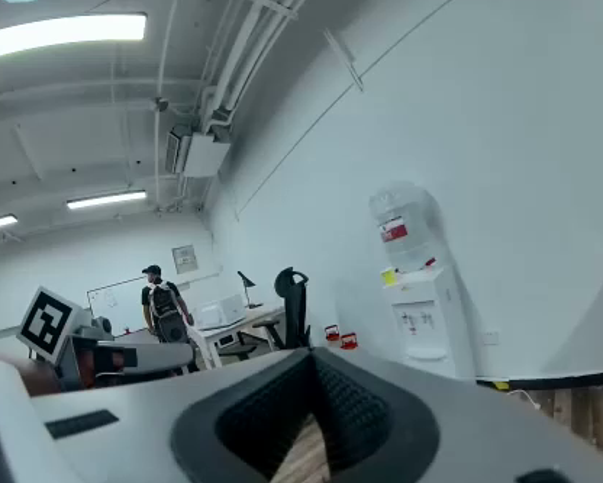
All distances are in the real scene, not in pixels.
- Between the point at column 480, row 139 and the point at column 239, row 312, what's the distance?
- 2.23 m
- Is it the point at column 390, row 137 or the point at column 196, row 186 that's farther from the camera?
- The point at column 196, row 186
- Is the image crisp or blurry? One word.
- Blurry
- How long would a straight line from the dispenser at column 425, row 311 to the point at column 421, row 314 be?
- 0.03 m
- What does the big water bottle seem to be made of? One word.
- Plastic
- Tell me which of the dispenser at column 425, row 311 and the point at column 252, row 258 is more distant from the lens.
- The point at column 252, row 258
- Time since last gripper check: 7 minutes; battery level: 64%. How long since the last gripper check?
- 7 minutes
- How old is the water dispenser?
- Can't tell from the photo.
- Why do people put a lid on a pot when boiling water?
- A lid traps heat so the water boils faster.
